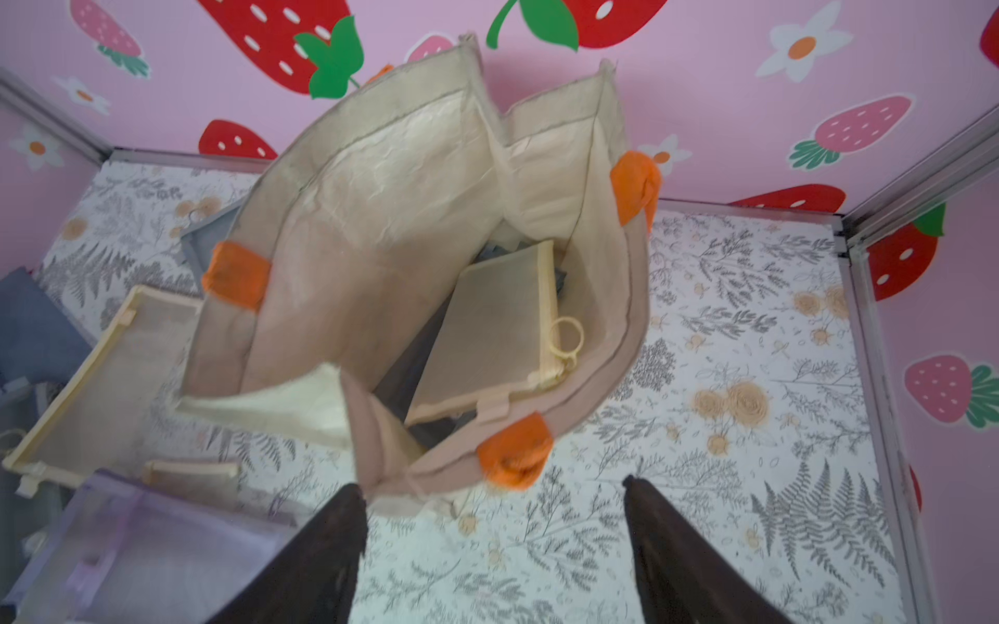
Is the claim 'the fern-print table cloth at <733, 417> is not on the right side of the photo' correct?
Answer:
no
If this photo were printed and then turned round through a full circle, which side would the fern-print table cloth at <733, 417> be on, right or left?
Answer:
right
